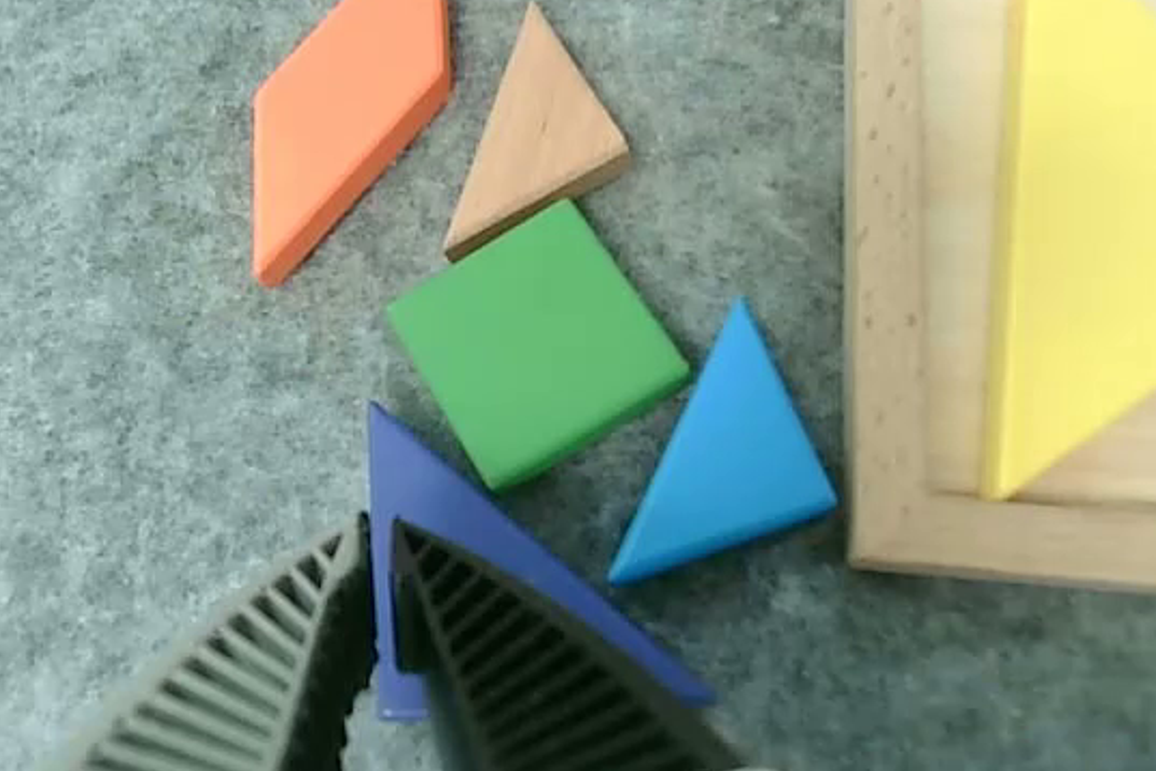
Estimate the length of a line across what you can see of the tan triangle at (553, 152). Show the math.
Actual span: about 2.4 cm
Endpoints: (485, 128), (619, 176)
Apparent span = sqrt((619 - 485)^2 + (176 - 128)^2) = 142 px
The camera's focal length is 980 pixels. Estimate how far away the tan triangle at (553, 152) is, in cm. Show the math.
Distance = focal length * actual span / apparent span = 980 * 2.4 / 142 = 16.6 cm
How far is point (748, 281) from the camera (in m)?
0.160
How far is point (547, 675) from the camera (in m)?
0.094
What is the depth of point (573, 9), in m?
0.173
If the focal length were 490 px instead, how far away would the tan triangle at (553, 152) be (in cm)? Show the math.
Distance = focal length * actual span / apparent span = 490 * 2.4 / 142 = 8.3 cm
